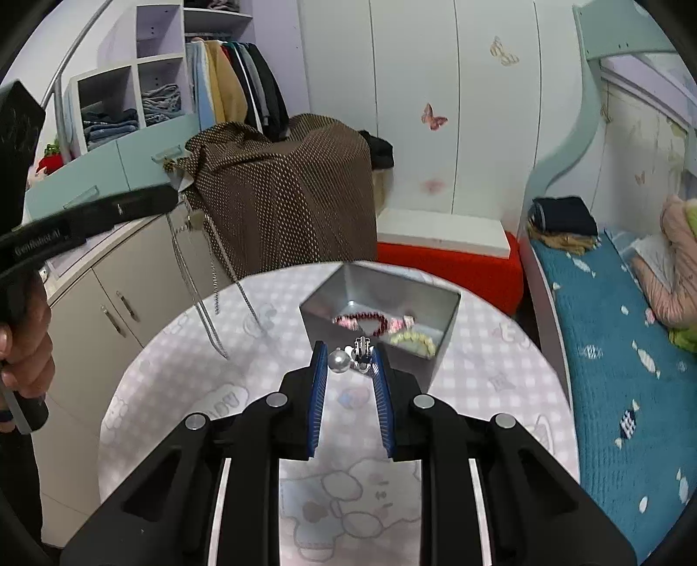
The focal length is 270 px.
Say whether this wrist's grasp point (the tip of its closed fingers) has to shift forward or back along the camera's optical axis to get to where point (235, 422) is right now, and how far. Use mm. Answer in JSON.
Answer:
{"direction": "back", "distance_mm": 59}

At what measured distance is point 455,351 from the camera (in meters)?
0.28

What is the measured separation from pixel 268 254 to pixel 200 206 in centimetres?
32.7

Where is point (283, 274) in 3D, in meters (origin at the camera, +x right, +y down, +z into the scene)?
(-0.105, -0.014, 0.431)

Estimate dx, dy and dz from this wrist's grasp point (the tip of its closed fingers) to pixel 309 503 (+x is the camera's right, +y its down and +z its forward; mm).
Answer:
(-34, 147, 38)

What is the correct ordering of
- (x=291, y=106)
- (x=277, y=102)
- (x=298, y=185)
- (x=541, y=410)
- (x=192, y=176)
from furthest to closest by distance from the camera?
(x=291, y=106) → (x=277, y=102) → (x=192, y=176) → (x=298, y=185) → (x=541, y=410)

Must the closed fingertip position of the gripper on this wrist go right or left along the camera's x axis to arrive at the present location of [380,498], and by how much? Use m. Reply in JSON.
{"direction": "right", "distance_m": 0.025}

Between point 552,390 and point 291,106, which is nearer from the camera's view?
point 552,390

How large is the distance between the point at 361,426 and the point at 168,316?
848mm

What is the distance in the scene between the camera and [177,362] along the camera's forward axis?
29.8cm

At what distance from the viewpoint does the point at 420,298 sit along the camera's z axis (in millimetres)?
293

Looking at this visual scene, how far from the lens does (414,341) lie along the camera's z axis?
298mm

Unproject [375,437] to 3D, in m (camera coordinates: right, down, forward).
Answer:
(0.025, 0.139, 0.215)

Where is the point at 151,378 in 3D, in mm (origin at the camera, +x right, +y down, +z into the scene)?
(-265, 128, 276)

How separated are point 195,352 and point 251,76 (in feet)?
3.98

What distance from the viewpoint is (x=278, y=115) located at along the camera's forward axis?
106.9cm

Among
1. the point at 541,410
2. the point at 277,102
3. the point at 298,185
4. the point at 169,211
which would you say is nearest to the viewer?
the point at 169,211

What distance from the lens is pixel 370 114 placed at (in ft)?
3.68

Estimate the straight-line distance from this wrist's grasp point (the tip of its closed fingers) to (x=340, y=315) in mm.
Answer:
213

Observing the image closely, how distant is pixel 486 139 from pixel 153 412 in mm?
1428

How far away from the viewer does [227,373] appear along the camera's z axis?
284 millimetres

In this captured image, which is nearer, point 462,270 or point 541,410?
point 541,410

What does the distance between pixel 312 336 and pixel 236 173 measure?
25.02 inches

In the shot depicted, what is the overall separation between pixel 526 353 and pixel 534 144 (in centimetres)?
117.9

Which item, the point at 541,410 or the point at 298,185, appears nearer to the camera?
the point at 541,410

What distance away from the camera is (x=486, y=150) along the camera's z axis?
1.03m

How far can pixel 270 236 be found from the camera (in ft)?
2.57
